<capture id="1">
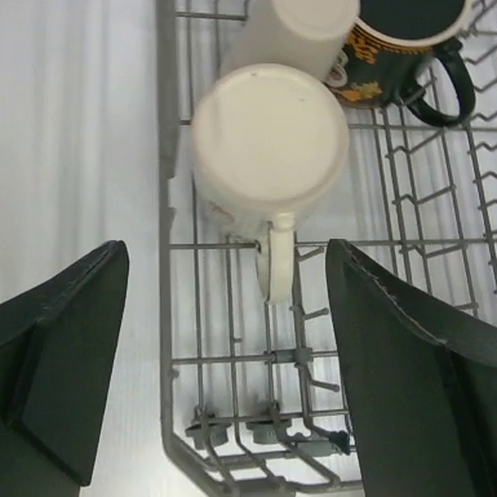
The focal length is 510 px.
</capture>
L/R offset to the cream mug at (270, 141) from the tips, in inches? right: 1.1 in
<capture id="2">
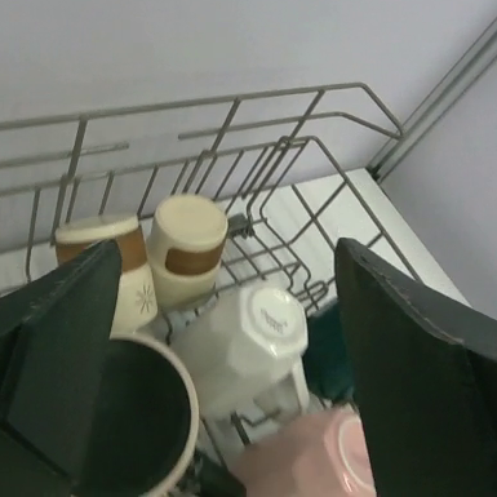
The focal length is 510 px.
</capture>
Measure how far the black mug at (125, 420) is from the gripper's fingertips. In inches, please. 7.9 in
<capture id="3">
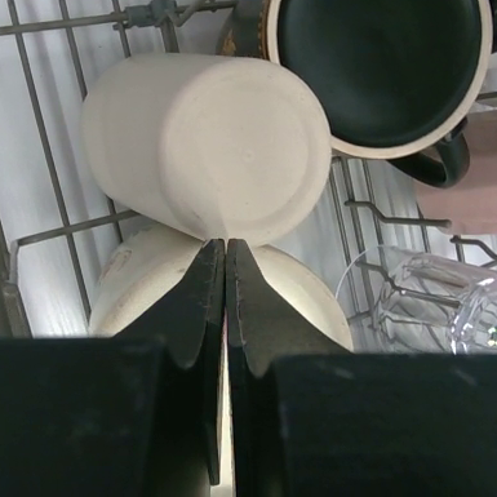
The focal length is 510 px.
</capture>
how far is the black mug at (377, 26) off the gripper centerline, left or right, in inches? right: 2.5 in
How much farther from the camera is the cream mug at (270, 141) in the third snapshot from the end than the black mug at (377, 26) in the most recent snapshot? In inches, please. 4.4 in
